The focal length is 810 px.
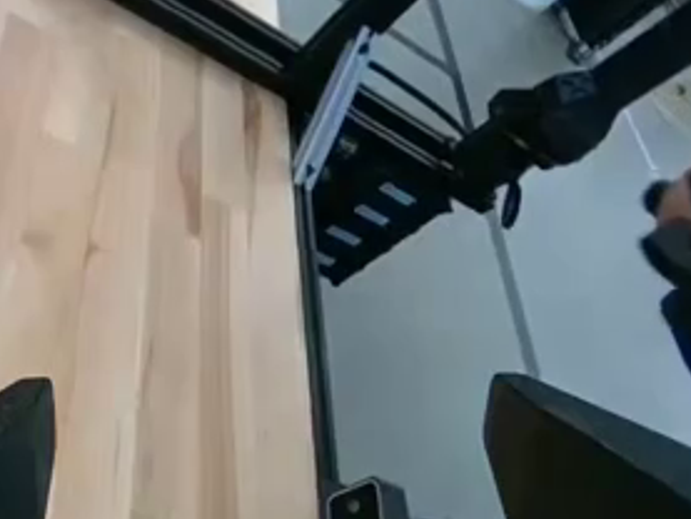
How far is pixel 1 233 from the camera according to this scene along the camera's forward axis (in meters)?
0.464

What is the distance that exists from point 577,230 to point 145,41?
2.875 m

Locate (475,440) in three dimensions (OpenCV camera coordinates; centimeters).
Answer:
(31.7, 46.0, 214.0)

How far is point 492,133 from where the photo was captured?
880 mm

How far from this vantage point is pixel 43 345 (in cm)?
44.4

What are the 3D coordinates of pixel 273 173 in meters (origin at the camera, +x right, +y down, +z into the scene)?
(-0.065, -0.074, 0.700)

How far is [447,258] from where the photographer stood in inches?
100.32

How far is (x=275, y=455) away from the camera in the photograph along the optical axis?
1.737ft

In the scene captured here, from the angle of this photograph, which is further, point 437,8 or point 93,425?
point 437,8

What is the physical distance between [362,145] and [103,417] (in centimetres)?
46.3

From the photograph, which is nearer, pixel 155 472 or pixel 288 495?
pixel 155 472

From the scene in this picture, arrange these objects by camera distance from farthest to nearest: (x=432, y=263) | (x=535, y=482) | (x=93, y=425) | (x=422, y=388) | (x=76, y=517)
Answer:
(x=432, y=263) > (x=422, y=388) > (x=93, y=425) > (x=76, y=517) > (x=535, y=482)

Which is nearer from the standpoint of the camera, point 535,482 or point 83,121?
point 535,482

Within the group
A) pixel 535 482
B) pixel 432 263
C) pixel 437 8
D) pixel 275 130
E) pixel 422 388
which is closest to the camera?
pixel 535 482

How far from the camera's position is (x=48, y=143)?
0.530m

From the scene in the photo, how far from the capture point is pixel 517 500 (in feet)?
0.338

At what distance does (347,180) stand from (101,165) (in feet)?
1.163

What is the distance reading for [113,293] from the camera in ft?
1.649

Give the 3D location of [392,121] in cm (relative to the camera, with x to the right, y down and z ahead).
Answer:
(4.5, -14.3, 85.8)

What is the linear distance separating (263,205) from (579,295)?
2.539m

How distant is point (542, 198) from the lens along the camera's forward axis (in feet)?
10.789

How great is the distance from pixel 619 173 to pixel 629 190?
0.096 m

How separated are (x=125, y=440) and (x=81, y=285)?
0.102 metres
